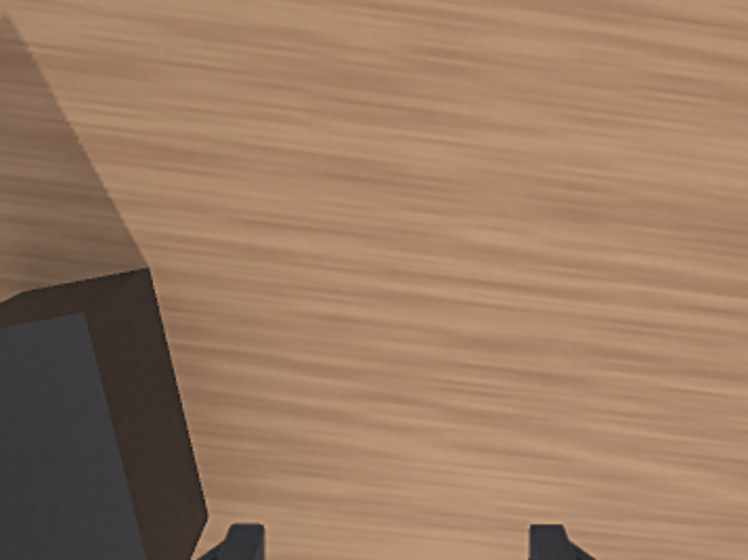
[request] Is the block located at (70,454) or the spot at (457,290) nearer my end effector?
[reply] the block located at (70,454)
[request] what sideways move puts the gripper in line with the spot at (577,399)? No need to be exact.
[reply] 65 millimetres to the right
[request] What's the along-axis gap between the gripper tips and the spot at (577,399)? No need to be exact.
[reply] about 161 millimetres
